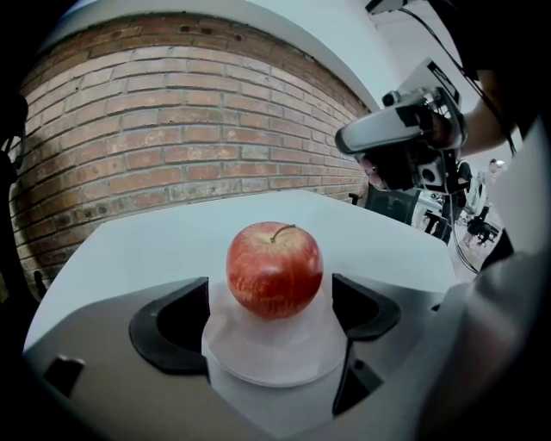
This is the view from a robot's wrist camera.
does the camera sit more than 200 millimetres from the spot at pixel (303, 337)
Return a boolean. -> false
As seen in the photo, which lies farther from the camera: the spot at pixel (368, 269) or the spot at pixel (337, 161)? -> the spot at pixel (337, 161)
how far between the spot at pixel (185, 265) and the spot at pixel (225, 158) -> 346 millimetres
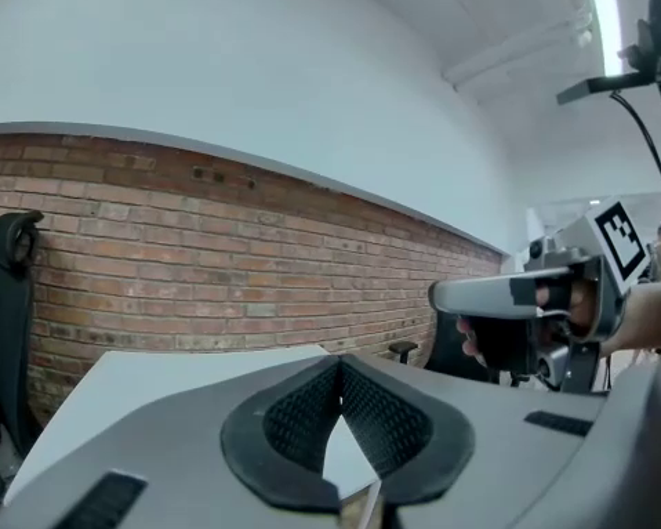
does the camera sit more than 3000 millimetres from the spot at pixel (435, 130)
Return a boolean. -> false
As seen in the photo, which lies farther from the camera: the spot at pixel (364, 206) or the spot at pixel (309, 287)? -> the spot at pixel (364, 206)
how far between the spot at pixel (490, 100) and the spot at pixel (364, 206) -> 2236 millimetres
